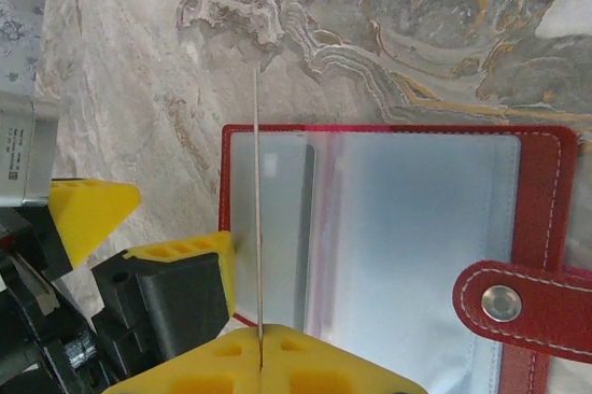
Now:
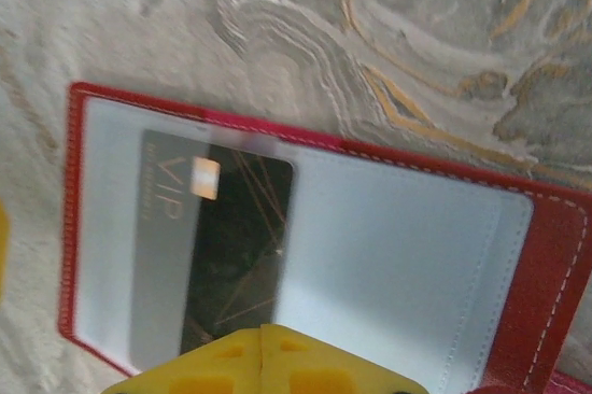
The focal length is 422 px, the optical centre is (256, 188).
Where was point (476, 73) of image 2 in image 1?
[460, 61]
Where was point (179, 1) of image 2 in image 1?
[282, 59]
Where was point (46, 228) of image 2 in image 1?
[199, 226]
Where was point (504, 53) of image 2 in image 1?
[475, 45]
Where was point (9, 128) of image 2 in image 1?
[178, 162]
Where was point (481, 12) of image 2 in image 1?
[457, 24]
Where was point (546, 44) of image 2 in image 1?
[498, 34]
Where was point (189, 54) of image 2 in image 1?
[289, 89]
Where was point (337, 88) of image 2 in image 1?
[378, 90]
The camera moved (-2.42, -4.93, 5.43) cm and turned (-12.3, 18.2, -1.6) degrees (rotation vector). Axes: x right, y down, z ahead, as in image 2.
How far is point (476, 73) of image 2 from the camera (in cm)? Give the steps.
Match in image 1: (460, 61)
Lens distortion: small
Corrected for the turn = (460, 61) rotated by (12.3, -18.2, 1.6) degrees = (327, -24)
Disparity in x = 327 - 476 = -149 px
Pixels from centre = 327 - 256 = 71 px
Depth = (focal length · move right - pixels from centre · move ahead) / disparity = (422 · (-2.42) - 71 · 5.43) / (-149) = (-1021.24 - 385.53) / (-149) = -1406.77 / (-149) = 9.4 cm
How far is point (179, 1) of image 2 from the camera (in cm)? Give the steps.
Match in image 1: (282, 59)
Lens distortion: small
Corrected for the turn = (282, 59) rotated by (12.3, -18.2, 1.6) degrees = (146, -57)
Disparity in y = -57 - 1 = -58 px
Pixels from centre = -57 - 188 = -245 px
Depth = (focal length · move down - pixels from centre · move ahead) / disparity = (422 · (-4.93) - (-245) · 5.43) / (-58) = (-2080.46 - (-1330.35)) / (-58) = -750.11 / (-58) = 12.9 cm
